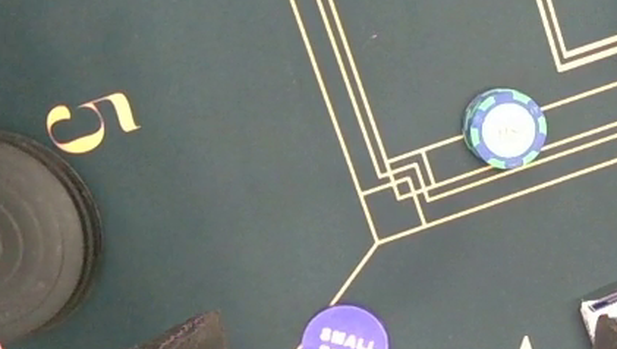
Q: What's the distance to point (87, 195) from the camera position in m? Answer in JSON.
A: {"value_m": 0.358}
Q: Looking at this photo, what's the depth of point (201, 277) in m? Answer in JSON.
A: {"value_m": 0.357}
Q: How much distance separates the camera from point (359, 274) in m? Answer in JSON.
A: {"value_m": 0.345}
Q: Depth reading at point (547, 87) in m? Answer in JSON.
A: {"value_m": 0.325}
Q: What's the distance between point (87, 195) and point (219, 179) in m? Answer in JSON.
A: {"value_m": 0.068}
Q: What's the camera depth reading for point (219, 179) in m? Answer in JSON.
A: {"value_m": 0.352}
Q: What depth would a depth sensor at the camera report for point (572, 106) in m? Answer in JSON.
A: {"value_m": 0.324}
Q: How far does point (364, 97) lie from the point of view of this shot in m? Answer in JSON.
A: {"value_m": 0.339}
